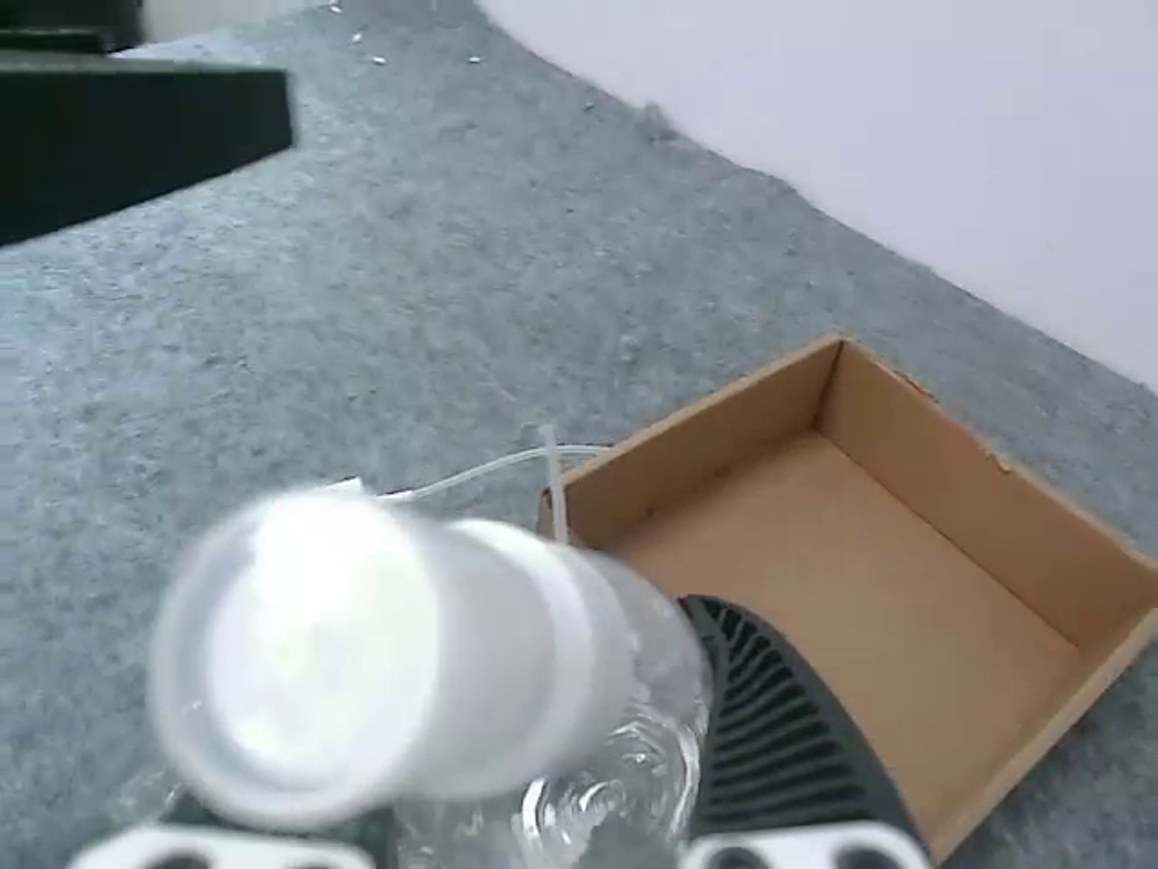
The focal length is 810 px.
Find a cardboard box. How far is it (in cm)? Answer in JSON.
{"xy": [715, 455], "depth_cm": 33.9}
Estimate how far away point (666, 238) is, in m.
0.467
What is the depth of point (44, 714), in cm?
25.8
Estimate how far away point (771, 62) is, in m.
0.484
